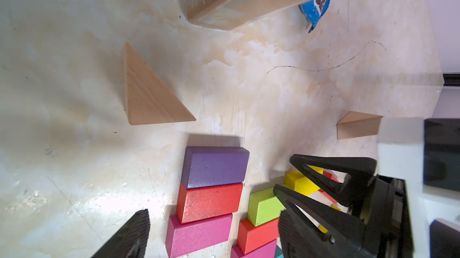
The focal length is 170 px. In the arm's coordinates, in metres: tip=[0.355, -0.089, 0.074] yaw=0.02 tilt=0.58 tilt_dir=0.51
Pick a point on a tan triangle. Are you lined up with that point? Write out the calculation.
Tan triangle: at (153, 105)
Where the gripper would land: (174, 171)
Gap right in the picture ≈ -0.020 m
Gap up in the picture ≈ 0.057 m
Picture right, in the arm's axes = (cos(yaw), sin(yaw)) = (cos(0.02), sin(0.02)) = (1.000, 0.020)
Picture up, in the arm's axes = (-sin(yaw), cos(yaw)) = (-0.020, 1.000)
Move = gap right × picture right + gap up × picture up = -0.020 × (1.000, 0.020) + 0.057 × (-0.020, 1.000) = (-0.021, 0.057) m
New position = tip + move = (0.355, -0.089) + (-0.021, 0.057) = (0.334, -0.032) m
Distance to move = √((-0.021)² + 0.057²) = 0.061 m
Lined up (within 0.02 m)? 0.061 ≥ 0.02, so no
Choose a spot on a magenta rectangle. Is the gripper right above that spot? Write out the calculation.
Magenta rectangle: at (193, 236)
Where the gripper would land: (174, 171)
Gap right in the picture ≈ 0.011 m
Gap up in the picture ≈ -0.055 m
Picture right, in the arm's axes = (cos(yaw), sin(yaw)) = (cos(0.02), sin(0.02)) = (1.000, 0.020)
Picture up, in the arm's axes = (-sin(yaw), cos(yaw)) = (-0.020, 1.000)
Move = gap right × picture right + gap up × picture up = 0.011 × (1.000, 0.020) + (-0.055) × (-0.020, 1.000) = (0.012, -0.055) m
New position = tip + move = (0.355, -0.089) + (0.012, -0.055) = (0.367, -0.144) m
Distance to move = √(0.012² + (-0.055)²) = 0.056 m
Lined up (within 0.02 m)? 0.056 ≥ 0.02, so no
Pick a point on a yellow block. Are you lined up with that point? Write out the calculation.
Yellow block: at (297, 182)
Where the gripper would land: (174, 171)
Gap right in the picture ≈ 0.156 m
Gap up in the picture ≈ -0.048 m
Picture right, in the arm's axes = (cos(yaw), sin(yaw)) = (cos(0.02), sin(0.02)) = (1.000, 0.020)
Picture up, in the arm's axes = (-sin(yaw), cos(yaw)) = (-0.020, 1.000)
Move = gap right × picture right + gap up × picture up = 0.156 × (1.000, 0.020) + (-0.048) × (-0.020, 1.000) = (0.157, -0.045) m
New position = tip + move = (0.355, -0.089) + (0.157, -0.045) = (0.512, -0.134) m
Distance to move = √(0.157² + (-0.045)²) = 0.163 m
Lined up (within 0.02 m)? 0.163 ≥ 0.02, so no
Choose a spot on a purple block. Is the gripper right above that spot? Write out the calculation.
Purple block: at (214, 166)
Where the gripper would land: (174, 171)
Gap right in the picture ≈ 0.031 m
Gap up in the picture ≈ 0.004 m
Picture right, in the arm's axes = (cos(yaw), sin(yaw)) = (cos(0.02), sin(0.02)) = (1.000, 0.020)
Picture up, in the arm's axes = (-sin(yaw), cos(yaw)) = (-0.020, 1.000)
Move = gap right × picture right + gap up × picture up = 0.031 × (1.000, 0.020) + 0.004 × (-0.020, 1.000) = (0.031, 0.005) m
New position = tip + move = (0.355, -0.089) + (0.031, 0.005) = (0.386, -0.084) m
Distance to move = √(0.031² + 0.005²) = 0.031 m
Lined up (within 0.02 m)? 0.031 ≥ 0.02, so no
